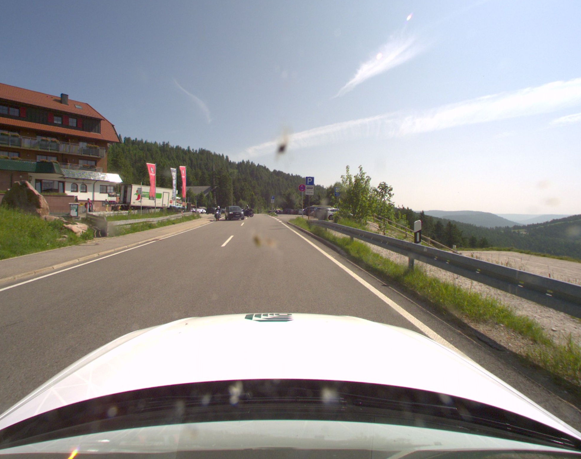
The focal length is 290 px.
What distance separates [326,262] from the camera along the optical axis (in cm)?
791

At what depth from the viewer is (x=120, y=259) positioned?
835 centimetres

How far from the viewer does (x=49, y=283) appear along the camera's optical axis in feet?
18.4

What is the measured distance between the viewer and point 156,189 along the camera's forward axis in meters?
36.7

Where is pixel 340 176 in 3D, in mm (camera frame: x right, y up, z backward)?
(4032, 4264, -23492)

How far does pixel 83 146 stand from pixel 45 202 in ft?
98.6

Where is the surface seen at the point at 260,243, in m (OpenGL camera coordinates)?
(-1.21, -0.56, -11.61)

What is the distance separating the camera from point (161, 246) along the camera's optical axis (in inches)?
440

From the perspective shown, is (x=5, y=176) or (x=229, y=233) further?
(x=5, y=176)

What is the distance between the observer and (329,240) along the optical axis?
1161 cm

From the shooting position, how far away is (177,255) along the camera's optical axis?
884 centimetres

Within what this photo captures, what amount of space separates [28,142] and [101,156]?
8.49m

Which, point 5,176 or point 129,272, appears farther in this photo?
point 5,176

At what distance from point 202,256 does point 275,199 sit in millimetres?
42148

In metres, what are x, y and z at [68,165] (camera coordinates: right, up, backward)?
(-32.02, 8.97, -38.22)

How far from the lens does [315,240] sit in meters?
12.8

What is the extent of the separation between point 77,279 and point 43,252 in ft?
14.8

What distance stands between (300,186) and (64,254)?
1708cm

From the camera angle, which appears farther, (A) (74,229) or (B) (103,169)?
(B) (103,169)

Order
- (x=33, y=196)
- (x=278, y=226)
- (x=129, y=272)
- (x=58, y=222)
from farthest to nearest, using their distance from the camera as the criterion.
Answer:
(x=278, y=226) → (x=33, y=196) → (x=58, y=222) → (x=129, y=272)

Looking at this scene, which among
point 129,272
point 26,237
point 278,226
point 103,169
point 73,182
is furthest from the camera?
point 103,169

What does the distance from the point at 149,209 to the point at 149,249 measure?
22816 millimetres

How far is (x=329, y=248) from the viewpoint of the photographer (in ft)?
33.8
